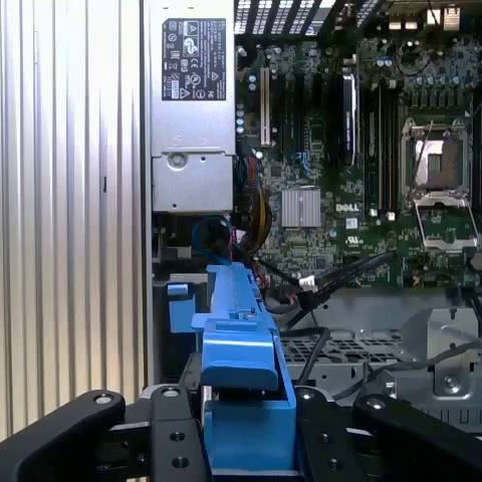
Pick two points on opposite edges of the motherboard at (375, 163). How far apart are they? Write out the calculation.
Actual size: about 27.7 cm
Opposite edges: (375, 37), (375, 286)
Size in the image = 286 - 37 = 249 px
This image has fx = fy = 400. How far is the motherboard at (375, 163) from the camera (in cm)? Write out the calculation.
Depth = focal length * actual size / size in the image = 400 * 27.7 / 249 = 44.5 cm
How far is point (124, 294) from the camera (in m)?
0.477
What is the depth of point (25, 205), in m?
0.474
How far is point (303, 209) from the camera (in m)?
0.444
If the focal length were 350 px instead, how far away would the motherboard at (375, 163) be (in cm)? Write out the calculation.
Depth = focal length * actual size / size in the image = 350 * 27.7 / 249 = 38.9 cm
